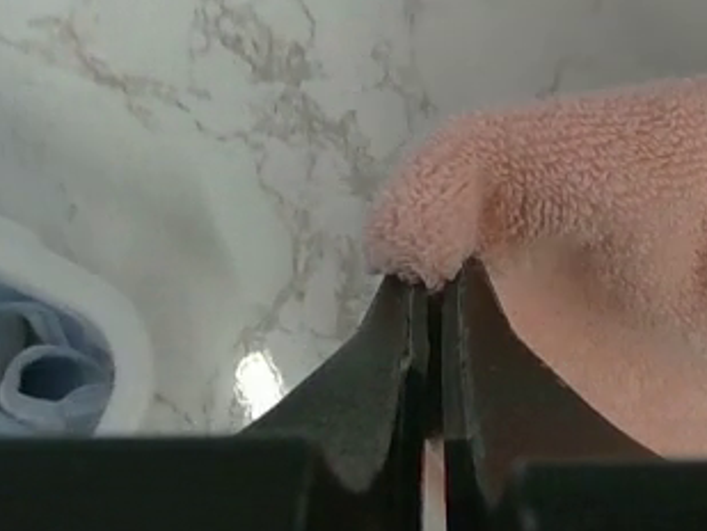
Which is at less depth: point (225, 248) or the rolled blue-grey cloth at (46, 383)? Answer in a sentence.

When point (225, 248) and the rolled blue-grey cloth at (46, 383) are compared by distance to the camera, the closer is the rolled blue-grey cloth at (46, 383).

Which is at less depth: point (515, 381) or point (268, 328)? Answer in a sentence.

When point (515, 381) and point (268, 328) are compared by distance to the camera, the closer is point (515, 381).

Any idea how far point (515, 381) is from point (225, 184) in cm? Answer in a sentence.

The 3D distance between point (515, 381) and point (225, 184) comes to 34.9 cm.

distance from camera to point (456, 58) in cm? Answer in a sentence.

Point (456, 58) sits 42.3 cm from the camera.

